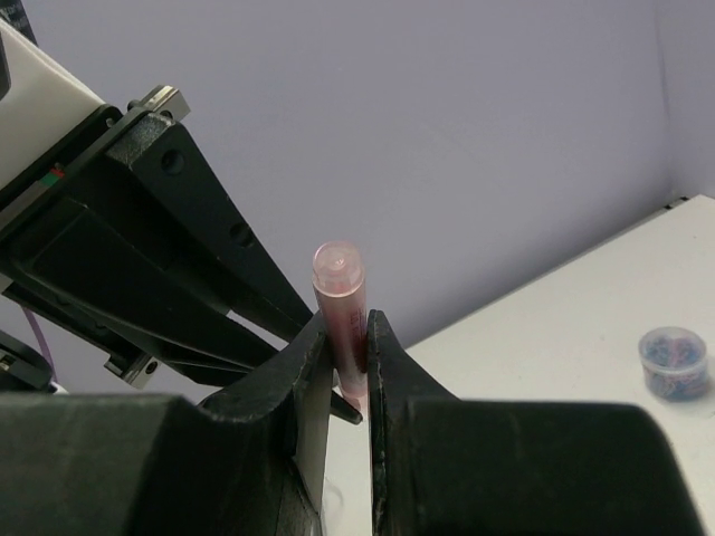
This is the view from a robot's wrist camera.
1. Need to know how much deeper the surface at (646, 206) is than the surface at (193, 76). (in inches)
8.5 inches.
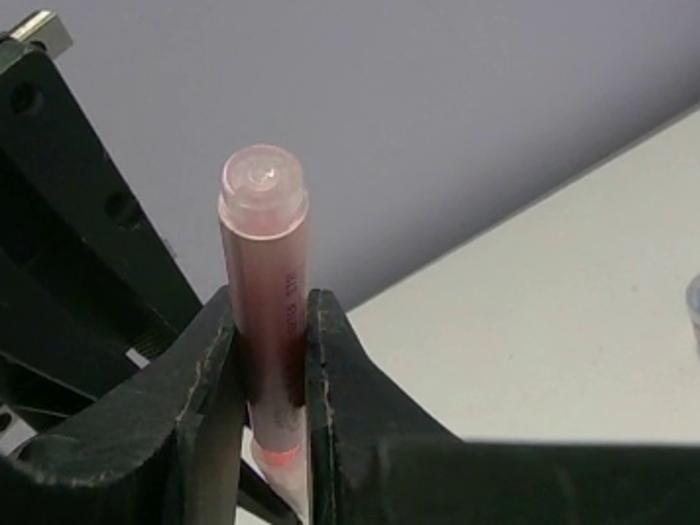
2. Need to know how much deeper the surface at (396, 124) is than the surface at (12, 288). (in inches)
22.2 inches.
